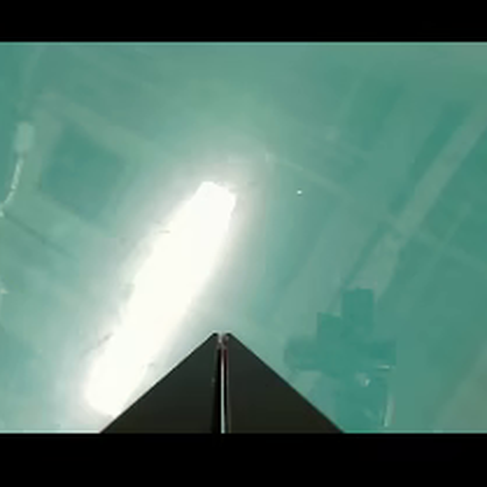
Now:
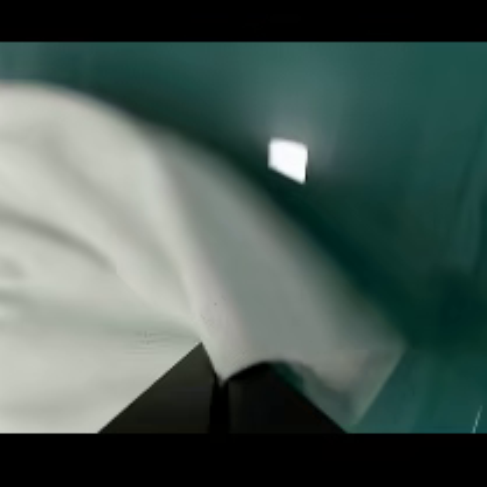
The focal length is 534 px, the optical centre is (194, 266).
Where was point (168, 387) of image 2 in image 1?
on the gripper
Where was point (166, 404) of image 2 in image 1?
on the gripper
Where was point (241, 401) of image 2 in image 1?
on the gripper
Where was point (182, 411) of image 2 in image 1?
on the gripper
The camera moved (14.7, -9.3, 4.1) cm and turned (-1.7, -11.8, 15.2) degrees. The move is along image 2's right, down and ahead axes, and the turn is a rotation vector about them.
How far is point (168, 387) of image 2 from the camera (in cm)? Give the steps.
Match in image 1: it moves with the camera, so can't triangulate
Depth ≈ 14.9 cm
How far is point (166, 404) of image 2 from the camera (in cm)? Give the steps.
Match in image 1: it moves with the camera, so can't triangulate
Depth ≈ 14.0 cm
